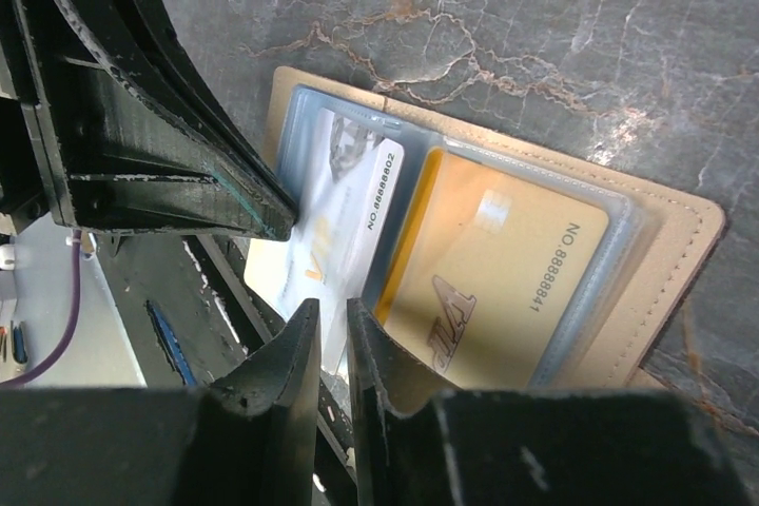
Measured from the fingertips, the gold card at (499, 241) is 56 mm away.
